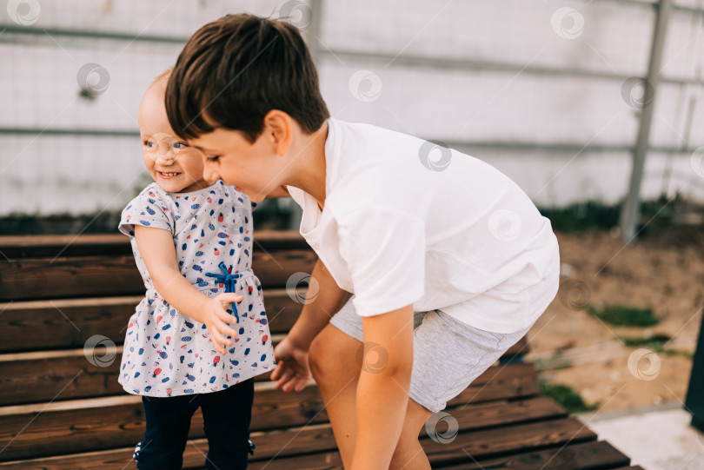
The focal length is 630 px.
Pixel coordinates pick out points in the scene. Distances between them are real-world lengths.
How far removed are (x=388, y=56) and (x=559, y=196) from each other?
6.81 ft

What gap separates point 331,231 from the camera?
4.56 ft

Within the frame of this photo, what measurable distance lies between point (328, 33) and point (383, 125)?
2.38 feet

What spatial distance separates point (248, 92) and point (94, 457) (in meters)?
1.22

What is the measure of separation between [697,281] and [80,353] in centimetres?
444

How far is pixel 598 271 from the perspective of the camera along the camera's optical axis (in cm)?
468

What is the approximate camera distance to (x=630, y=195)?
18.1ft

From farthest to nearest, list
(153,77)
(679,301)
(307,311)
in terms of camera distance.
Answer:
(679,301)
(153,77)
(307,311)

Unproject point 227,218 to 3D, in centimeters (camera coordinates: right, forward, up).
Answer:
(-32, 163, 4)

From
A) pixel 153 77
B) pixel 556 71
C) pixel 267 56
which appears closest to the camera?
pixel 267 56

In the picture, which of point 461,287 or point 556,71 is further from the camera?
point 556,71

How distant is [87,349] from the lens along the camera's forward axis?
1.92m

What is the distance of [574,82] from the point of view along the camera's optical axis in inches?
209

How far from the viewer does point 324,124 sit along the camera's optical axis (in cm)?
141

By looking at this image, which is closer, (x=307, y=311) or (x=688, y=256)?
(x=307, y=311)

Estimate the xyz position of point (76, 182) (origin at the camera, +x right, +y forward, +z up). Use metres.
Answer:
(-1.58, 3.64, 0.30)

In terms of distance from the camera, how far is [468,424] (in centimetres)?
218

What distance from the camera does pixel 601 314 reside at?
4016 mm

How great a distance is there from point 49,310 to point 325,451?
94 centimetres

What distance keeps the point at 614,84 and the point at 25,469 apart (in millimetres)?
5253

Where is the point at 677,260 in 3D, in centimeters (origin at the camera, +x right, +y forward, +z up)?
(266, 518, -21)

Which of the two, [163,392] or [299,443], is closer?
[163,392]

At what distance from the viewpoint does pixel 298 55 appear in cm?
133
